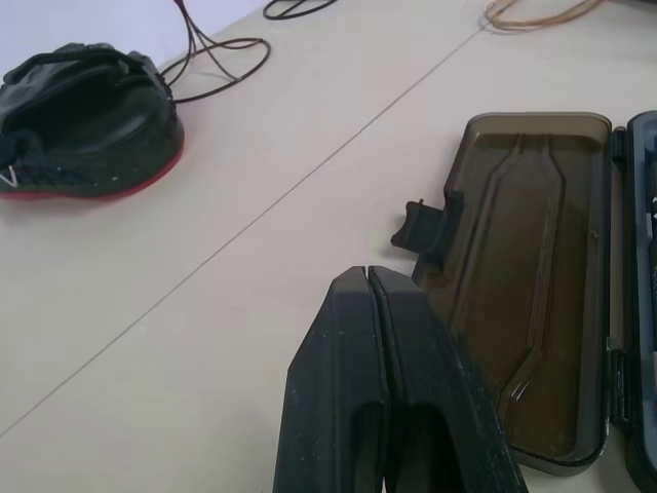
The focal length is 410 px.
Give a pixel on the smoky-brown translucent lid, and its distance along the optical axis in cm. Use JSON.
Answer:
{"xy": [524, 288], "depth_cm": 18.6}

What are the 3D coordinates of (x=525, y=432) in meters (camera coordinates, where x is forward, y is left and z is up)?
(0.146, -0.071, -0.068)

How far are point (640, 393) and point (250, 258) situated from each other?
201 mm

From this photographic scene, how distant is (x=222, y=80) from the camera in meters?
0.462

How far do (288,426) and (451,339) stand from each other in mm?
29

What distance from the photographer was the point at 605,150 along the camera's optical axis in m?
0.226

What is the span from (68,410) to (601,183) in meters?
0.307

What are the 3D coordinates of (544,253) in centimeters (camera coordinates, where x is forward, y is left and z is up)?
(19.5, -10.4, -0.3)

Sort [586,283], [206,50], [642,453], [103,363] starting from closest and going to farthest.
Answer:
[642,453] < [586,283] < [103,363] < [206,50]

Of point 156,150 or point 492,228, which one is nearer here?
point 492,228

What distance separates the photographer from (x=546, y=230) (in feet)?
0.667

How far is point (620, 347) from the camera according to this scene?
0.151 meters

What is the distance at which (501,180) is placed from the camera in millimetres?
235

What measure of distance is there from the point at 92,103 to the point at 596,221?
36.8 centimetres

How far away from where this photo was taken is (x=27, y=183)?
1.135 feet

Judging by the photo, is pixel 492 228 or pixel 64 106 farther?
pixel 64 106

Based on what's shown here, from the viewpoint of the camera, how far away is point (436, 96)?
32.9cm

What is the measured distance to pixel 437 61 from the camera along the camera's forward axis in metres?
0.370
